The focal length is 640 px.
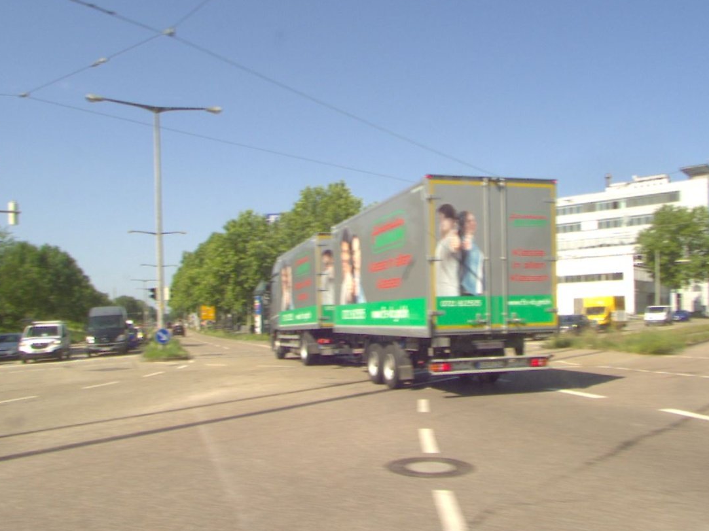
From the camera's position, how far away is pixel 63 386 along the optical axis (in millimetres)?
15189

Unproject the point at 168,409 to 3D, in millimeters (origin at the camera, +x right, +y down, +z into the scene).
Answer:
(-3109, 2312, 10473)

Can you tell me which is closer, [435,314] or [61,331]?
[435,314]

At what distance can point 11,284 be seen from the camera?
5772 centimetres

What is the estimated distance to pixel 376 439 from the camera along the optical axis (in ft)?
24.9

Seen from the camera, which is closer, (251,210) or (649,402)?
(649,402)

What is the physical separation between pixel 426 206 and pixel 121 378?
33.3 ft

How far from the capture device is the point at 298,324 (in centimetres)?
2085

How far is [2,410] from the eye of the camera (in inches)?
432

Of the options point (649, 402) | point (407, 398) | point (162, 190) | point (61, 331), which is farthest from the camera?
point (61, 331)

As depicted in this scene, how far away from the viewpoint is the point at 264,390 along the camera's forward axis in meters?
13.3

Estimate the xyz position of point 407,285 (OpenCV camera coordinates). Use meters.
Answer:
(0.97, 0.36, 11.87)

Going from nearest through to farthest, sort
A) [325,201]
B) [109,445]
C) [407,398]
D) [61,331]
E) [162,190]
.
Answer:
[109,445], [407,398], [162,190], [61,331], [325,201]

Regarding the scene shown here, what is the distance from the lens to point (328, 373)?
1695cm

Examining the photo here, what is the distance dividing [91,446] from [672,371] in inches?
540

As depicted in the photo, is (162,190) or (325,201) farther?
(325,201)

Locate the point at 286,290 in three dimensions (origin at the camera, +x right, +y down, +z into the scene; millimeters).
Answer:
(-2420, 839, 22735)

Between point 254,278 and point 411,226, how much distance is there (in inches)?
2096

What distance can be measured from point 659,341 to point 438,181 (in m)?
15.4

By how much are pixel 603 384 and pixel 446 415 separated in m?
5.19

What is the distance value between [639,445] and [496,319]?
157 inches

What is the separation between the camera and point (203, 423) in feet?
29.7

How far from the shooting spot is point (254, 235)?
66699 mm
